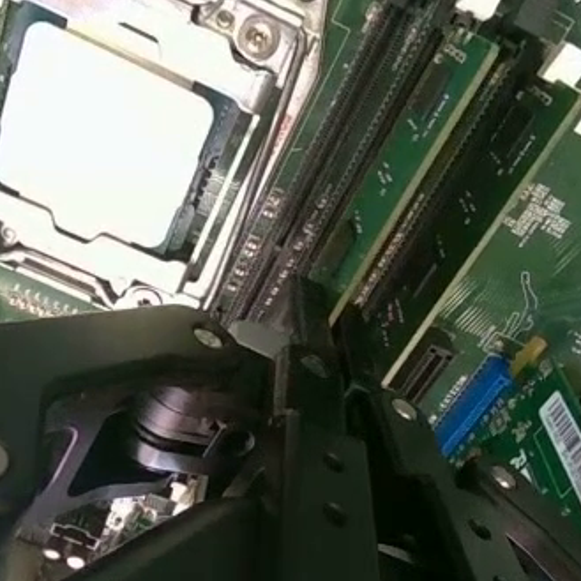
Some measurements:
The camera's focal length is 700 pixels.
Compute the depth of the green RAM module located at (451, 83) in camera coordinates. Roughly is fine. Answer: about 15 cm
